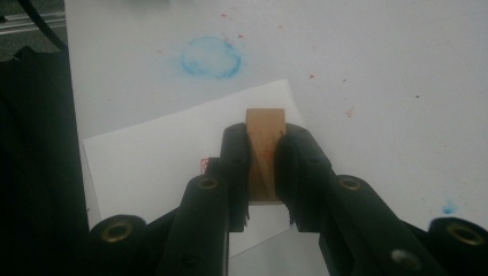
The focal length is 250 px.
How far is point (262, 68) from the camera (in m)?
0.208
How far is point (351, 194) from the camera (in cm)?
6.7
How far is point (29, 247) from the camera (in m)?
0.137
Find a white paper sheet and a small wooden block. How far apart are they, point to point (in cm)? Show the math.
White paper sheet: pixel (154, 155), depth ≈ 16.6 cm
Small wooden block: pixel (266, 130), depth ≈ 10.6 cm
Difference in the image plane ≈ 7.0 cm
Depth difference = 16.6 - 10.6 = 6.0 cm
Total distance = √(difference in the image plane² + depth difference²) = √(7.0² + 6.0²) = 9.2 cm
